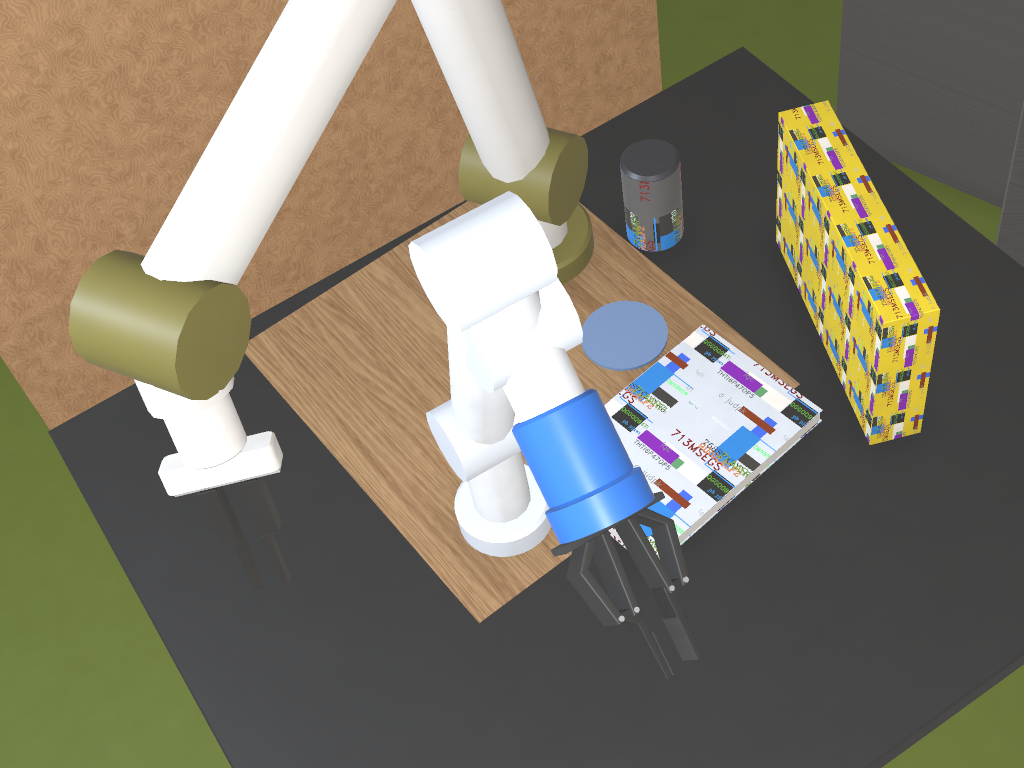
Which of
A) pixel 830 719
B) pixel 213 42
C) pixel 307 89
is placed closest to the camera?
pixel 307 89

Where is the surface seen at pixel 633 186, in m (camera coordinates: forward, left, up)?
(1.576, -0.134, 0.217)

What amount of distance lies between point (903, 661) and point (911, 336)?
0.299 meters

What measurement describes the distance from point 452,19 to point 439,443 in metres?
0.390

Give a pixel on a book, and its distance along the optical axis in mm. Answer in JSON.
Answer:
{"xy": [706, 427], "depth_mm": 1476}

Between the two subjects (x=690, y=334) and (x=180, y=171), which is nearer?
(x=690, y=334)

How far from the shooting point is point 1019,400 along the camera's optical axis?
1.469 m

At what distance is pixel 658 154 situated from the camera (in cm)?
157.8

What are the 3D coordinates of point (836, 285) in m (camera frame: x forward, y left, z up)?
(1.433, -0.324, 0.098)

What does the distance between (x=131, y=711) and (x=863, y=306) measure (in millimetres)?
1423

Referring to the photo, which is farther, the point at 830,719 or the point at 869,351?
the point at 869,351

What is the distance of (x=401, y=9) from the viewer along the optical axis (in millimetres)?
1776

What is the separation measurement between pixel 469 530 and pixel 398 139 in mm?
691

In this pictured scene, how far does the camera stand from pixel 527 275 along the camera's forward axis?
1.020m

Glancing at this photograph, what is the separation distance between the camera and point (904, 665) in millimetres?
1312

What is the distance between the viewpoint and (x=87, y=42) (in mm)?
1567

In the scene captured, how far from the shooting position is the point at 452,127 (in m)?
1.955

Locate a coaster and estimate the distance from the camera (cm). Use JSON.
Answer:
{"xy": [624, 335], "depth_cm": 158.3}

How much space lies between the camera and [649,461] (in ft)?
4.790
